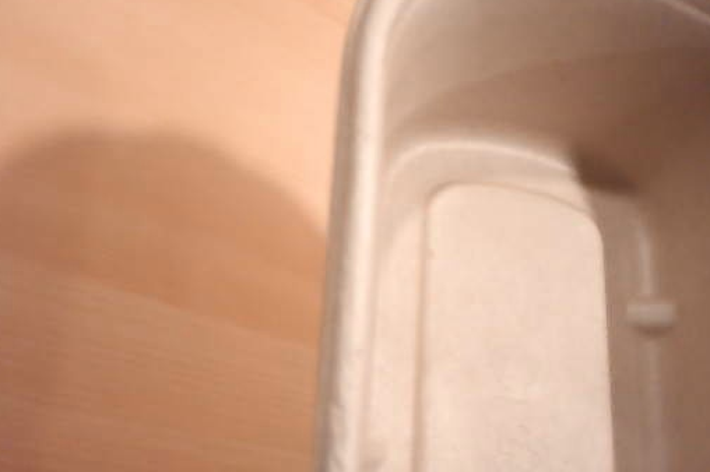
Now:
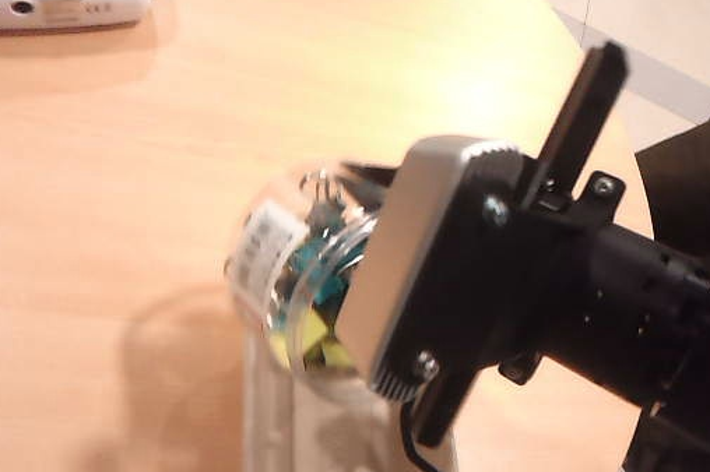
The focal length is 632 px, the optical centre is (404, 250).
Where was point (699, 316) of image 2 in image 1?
moved
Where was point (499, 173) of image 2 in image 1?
moved
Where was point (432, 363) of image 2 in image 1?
moved
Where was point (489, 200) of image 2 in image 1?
moved
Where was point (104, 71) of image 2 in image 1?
out of view
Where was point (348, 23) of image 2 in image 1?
out of view
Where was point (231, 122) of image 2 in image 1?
out of view
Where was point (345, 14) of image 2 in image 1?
out of view
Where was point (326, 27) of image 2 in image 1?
out of view
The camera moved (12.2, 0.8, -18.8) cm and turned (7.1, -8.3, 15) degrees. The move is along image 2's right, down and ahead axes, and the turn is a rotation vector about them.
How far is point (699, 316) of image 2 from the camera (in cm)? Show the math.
Same point in image 1: it moved, so can't triangulate
Depth: about 20.7 cm
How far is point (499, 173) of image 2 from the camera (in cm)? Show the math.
Same point in image 1: it moved, so can't triangulate
Depth: about 16.3 cm
